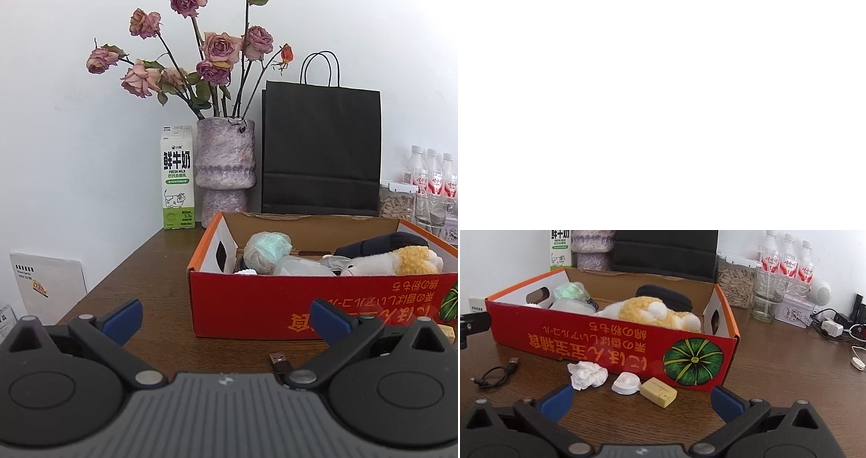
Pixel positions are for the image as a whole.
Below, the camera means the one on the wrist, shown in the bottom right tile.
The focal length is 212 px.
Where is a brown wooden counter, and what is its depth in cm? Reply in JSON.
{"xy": [784, 373], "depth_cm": 24.9}
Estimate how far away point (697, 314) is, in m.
0.399
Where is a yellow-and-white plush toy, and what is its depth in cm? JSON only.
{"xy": [654, 310], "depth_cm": 20.3}
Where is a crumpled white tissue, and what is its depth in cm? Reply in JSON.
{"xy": [588, 374], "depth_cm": 20.0}
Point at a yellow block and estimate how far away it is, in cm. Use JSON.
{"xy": [658, 392], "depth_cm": 19.4}
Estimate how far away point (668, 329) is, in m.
0.186
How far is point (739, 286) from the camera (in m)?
0.458
